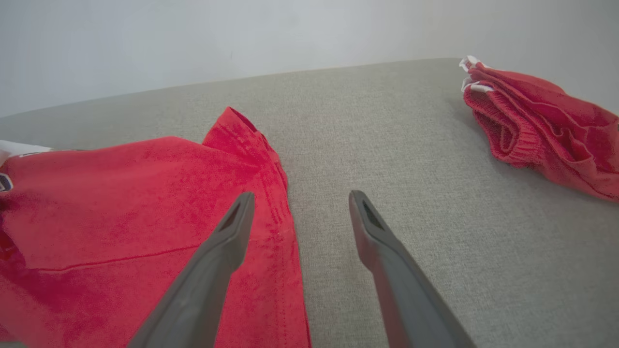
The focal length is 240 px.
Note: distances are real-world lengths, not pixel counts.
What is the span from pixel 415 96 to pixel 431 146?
10.4cm

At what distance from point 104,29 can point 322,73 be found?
49.8 centimetres

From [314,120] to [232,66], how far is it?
1.298 ft

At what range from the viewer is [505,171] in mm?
212

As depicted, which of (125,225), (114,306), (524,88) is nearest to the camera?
(114,306)

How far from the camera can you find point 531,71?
572 millimetres

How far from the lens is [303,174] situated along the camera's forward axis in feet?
0.730

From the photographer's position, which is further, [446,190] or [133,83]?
[133,83]

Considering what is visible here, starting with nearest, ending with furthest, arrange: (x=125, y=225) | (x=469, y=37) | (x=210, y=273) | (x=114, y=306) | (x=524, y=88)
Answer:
(x=210, y=273) → (x=114, y=306) → (x=125, y=225) → (x=524, y=88) → (x=469, y=37)

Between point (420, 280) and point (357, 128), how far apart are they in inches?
8.57

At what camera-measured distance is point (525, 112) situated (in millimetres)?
192

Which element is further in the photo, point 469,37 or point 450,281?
point 469,37

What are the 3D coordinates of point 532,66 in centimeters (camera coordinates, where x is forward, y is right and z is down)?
(56.8, 55.3, -31.4)

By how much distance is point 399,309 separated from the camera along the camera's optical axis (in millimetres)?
62

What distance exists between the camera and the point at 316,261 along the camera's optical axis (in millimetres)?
172

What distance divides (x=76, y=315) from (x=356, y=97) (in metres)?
0.339

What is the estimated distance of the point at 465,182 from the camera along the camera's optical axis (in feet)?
0.676

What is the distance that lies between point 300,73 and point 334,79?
7.3 centimetres

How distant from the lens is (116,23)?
481 mm

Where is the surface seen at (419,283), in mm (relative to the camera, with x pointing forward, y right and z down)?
(66, 31, 26)

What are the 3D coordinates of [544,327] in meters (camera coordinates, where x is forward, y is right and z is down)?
(0.139, 0.145, 0.084)

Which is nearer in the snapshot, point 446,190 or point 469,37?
point 446,190

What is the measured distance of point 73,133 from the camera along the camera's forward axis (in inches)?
12.06
